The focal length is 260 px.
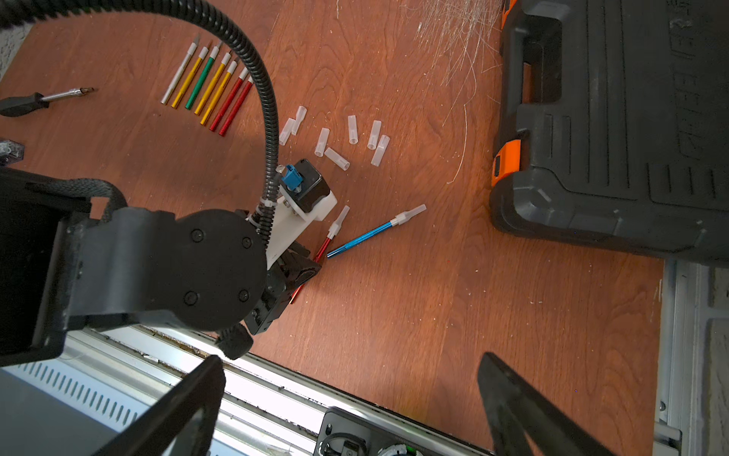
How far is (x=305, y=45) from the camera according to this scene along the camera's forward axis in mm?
416

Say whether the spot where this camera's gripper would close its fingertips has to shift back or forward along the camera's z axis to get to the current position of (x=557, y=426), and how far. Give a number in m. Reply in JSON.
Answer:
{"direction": "back", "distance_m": 0.032}

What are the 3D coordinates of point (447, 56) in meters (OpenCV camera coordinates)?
(0.144, -0.234, 0.384)

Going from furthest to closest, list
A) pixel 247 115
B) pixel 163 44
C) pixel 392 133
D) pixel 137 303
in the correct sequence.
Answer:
1. pixel 163 44
2. pixel 247 115
3. pixel 392 133
4. pixel 137 303

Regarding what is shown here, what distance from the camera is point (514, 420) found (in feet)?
0.26

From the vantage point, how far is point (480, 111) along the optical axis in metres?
0.36

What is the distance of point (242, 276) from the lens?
0.15m

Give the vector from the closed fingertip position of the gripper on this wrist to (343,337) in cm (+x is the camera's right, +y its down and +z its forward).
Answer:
(-1.1, 8.2, 22.5)

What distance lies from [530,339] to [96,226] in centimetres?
39.5

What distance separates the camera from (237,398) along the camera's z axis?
0.32 metres

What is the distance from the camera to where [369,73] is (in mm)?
393

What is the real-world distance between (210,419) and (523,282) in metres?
0.34

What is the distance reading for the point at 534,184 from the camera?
0.26 metres

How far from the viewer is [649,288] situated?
0.30 meters

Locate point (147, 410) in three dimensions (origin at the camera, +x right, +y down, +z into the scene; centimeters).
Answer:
(-4.9, 4.2, 6.2)

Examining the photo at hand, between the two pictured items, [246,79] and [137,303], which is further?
[246,79]

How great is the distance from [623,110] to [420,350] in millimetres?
322

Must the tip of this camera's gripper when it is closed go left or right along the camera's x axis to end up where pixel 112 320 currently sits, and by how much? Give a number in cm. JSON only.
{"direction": "left", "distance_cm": 10.9}

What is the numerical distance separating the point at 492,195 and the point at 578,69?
0.15m

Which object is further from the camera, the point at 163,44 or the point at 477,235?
the point at 163,44

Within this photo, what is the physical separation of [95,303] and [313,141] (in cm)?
31.3

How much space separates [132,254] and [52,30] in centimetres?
70.3

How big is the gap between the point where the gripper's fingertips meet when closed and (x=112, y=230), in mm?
119

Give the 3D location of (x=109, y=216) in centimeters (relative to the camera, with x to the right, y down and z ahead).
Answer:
(-12.8, -0.4, 13.4)

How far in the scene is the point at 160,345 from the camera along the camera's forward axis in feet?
1.11

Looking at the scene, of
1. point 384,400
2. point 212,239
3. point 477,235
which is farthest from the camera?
point 477,235
